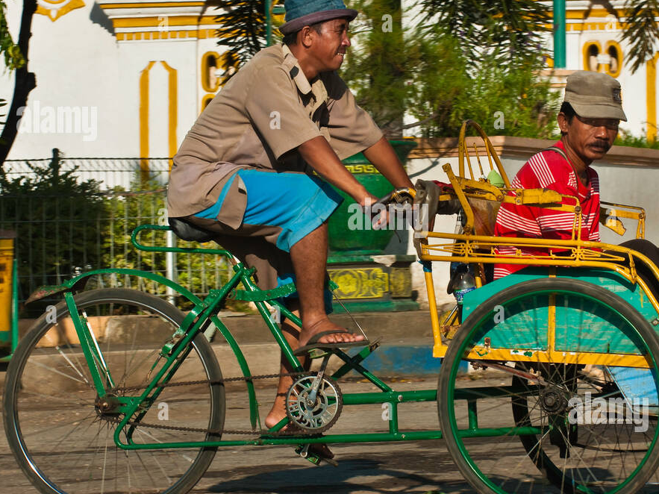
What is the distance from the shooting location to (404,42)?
11.3 m

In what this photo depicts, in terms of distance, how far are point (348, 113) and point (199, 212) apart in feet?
2.40

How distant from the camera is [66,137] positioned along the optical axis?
20.5 meters

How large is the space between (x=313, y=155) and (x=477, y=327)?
85 centimetres

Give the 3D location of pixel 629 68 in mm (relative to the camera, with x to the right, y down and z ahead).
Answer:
(4280, -2552, 18116)

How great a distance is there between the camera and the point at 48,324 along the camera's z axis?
196 inches

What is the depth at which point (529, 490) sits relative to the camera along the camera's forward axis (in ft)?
15.7

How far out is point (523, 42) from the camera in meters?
13.0

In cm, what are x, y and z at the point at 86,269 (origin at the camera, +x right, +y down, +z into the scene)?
(-195, 18, 1039)

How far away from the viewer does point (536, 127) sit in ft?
39.7

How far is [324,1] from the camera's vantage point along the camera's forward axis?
4.80 meters

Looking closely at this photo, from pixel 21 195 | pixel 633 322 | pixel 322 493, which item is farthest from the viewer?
pixel 21 195

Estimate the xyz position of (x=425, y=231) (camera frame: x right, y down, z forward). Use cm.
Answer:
(34, -5, 451)

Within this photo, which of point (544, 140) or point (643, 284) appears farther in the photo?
point (544, 140)

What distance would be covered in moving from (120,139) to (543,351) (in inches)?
631

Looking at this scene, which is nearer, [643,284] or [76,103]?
[643,284]

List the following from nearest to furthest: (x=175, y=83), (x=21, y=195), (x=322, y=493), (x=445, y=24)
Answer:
(x=322, y=493), (x=21, y=195), (x=445, y=24), (x=175, y=83)

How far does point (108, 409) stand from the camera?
195 inches

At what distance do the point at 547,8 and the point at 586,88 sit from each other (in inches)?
392

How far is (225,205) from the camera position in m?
4.75

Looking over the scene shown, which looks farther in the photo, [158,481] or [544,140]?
[544,140]

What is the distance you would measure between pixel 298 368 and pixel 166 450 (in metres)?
0.60

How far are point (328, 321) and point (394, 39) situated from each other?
22.1 feet
